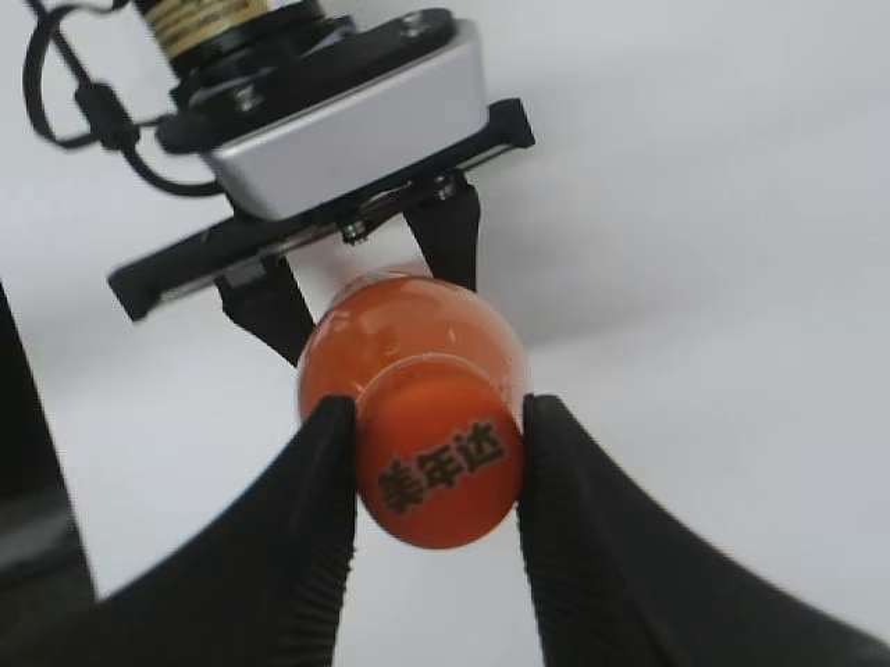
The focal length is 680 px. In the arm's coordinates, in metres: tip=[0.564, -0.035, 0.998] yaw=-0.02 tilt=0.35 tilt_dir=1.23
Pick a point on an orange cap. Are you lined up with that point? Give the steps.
Orange cap: pixel (440, 455)
Spot straight below the gripper: (441, 450)
Offset right in the picture ≈ -0.002 m
Offset up in the picture ≈ 0.002 m
Picture right, in the arm's axes = (cos(yaw), sin(yaw)) = (cos(-0.02), sin(-0.02)) = (1.000, -0.020)
Picture up, in the arm's axes = (-sin(yaw), cos(yaw)) = (0.020, 1.000)
Move = offset right × picture right + offset up × picture up = -0.002 × (1.000, -0.020) + 0.002 × (0.020, 1.000) = (-0.002, 0.002) m
Goal = tip + move = (0.564, -0.035) + (-0.002, 0.002) = (0.562, -0.033) m
Length of the move = √((-0.002)² + 0.002²) = 0.003 m
Lined up (within 0.02 m)? 0.003 < 0.02, so yes
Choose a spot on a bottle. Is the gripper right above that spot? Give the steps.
Bottle: pixel (427, 360)
Spot straight below the gripper: (441, 450)
Offset right in the picture ≈ -0.002 m
Offset up in the picture ≈ 0.015 m
Picture right, in the arm's axes = (cos(yaw), sin(yaw)) = (cos(-0.02), sin(-0.02)) = (1.000, -0.020)
Picture up, in the arm's axes = (-sin(yaw), cos(yaw)) = (0.020, 1.000)
Move = offset right × picture right + offset up × picture up = -0.002 × (1.000, -0.020) + 0.015 × (0.020, 1.000) = (-0.002, 0.015) m
Goal = tip + move = (0.564, -0.035) + (-0.002, 0.015) = (0.562, -0.020) m
Length of the move = √((-0.002)² + 0.015²) = 0.015 m
Lined up (within 0.02 m)? 0.015 < 0.02, so yes
